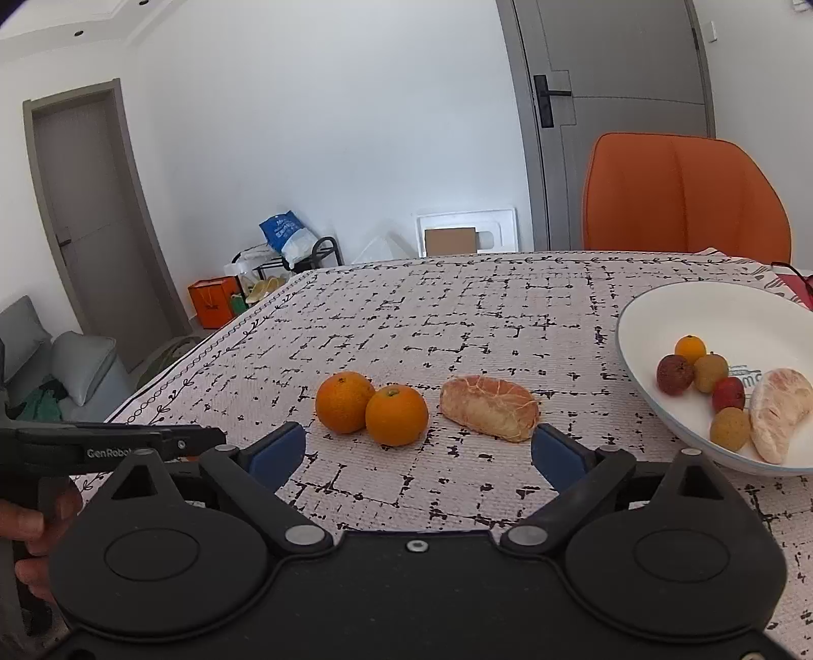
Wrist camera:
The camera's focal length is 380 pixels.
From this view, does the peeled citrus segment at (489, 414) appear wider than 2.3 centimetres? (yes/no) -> Yes
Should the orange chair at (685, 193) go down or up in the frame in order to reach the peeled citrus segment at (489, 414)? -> Down
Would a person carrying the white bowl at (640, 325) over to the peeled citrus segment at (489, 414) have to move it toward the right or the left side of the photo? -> Left
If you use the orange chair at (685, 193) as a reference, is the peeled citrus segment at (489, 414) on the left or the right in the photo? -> Left
